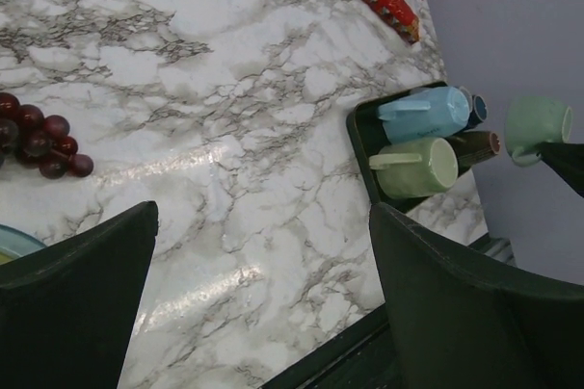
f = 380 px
Q: What is the depth value of the grapes at (20, 134), in cm? A rough figure will do. Use a full sentence.
A: The picture puts the grapes at (20, 134) at a depth of 28cm.
Q: My fingers vs the grapes at (20, 134): how far apart, left to right, in cm? A rough figure will do. Use a full sentence.
A: The side-to-side move that centers the gripper on the grapes at (20, 134) is 19cm to the left.
